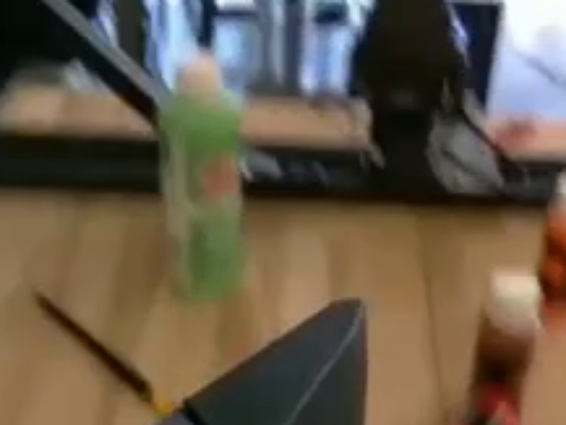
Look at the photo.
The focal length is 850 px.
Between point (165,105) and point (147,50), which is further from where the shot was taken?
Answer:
I think point (147,50).
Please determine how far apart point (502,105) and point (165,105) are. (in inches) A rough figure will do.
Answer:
Around 91 inches, point to point.
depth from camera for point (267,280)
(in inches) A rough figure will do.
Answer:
Roughly 24 inches.
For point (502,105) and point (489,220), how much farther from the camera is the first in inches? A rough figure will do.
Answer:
80 inches, approximately.
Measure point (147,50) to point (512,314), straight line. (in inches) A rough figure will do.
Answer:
Roughly 55 inches.
